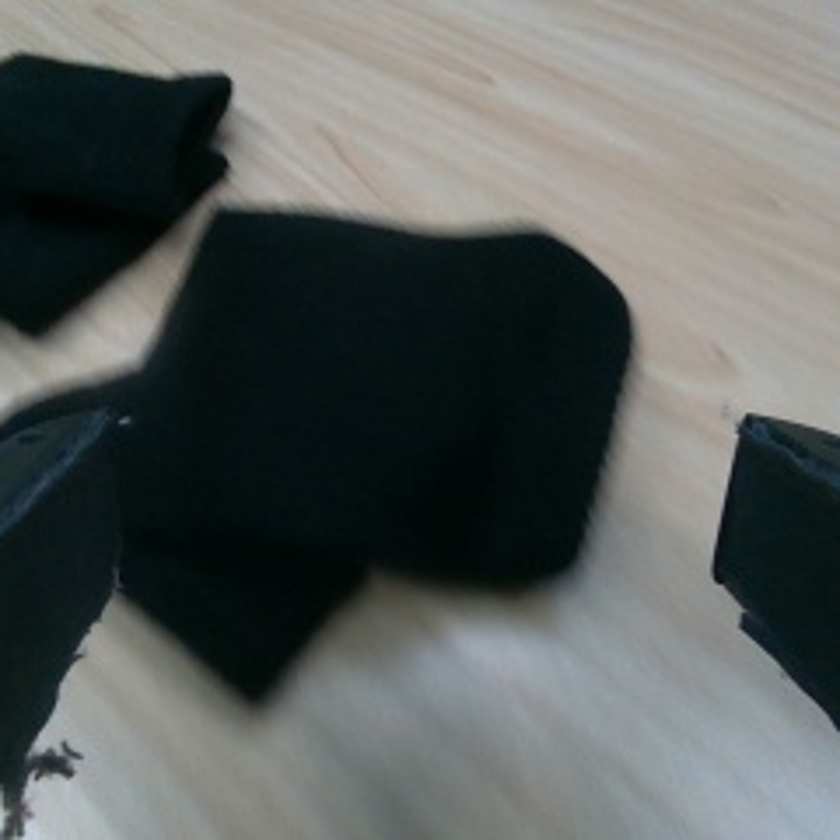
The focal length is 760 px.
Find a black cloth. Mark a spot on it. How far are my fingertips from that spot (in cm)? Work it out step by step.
Where the fingertips would meet: pixel (401, 478), depth ≈ 11.2 cm
Black cloth: pixel (372, 393), depth ≈ 13.7 cm
Forward = object depth - fingertip depth = 13.7 - 11.2 = 2.5 cm
Right of the fingertips ≈ -0.3 cm
Down from the fingertips ≈ -1.3 cm
Straight-line distance = √(forward² + right² + down²) = √(2.5² + (-0.3)² + (-1.3)²) = 2.8 cm
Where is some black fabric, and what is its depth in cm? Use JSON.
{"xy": [29, 166], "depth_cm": 18.7}
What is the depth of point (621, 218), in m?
0.209
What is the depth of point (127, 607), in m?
0.148
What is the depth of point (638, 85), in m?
0.247
